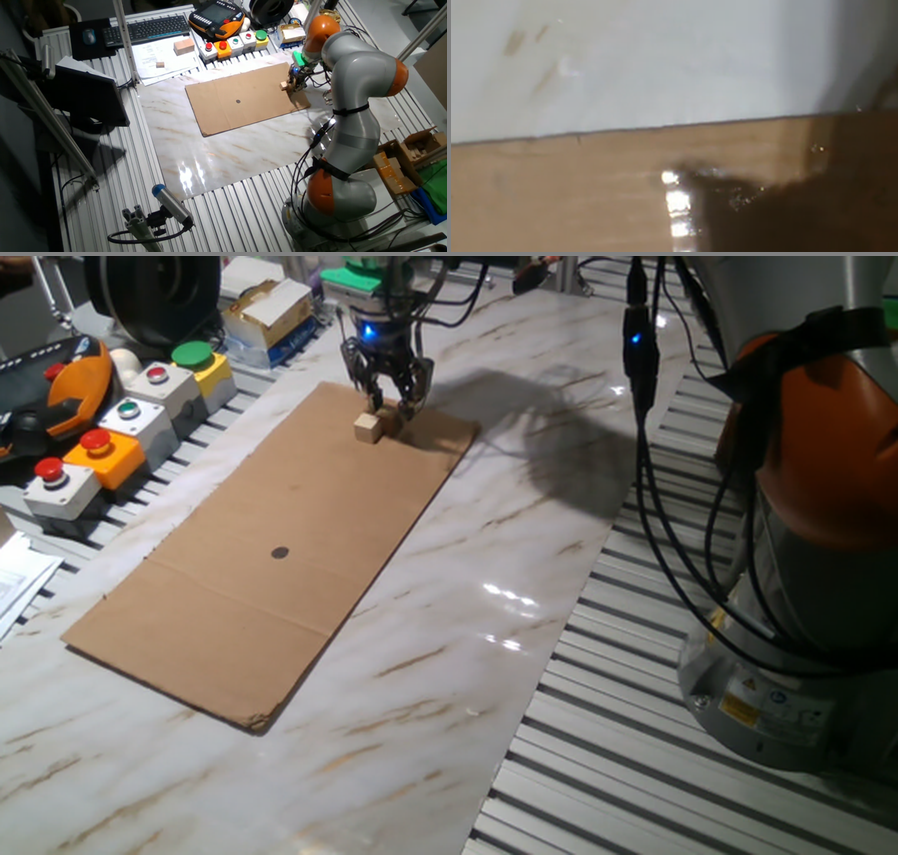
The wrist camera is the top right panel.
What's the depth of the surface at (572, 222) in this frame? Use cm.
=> roughly 24.4 centimeters
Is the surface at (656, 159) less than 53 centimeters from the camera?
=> yes
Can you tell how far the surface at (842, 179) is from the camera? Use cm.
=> roughly 23.1 centimeters
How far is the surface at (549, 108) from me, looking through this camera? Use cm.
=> roughly 24.5 centimeters
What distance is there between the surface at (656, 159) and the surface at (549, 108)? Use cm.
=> roughly 4.4 centimeters
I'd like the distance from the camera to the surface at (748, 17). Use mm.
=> roughly 235 millimeters
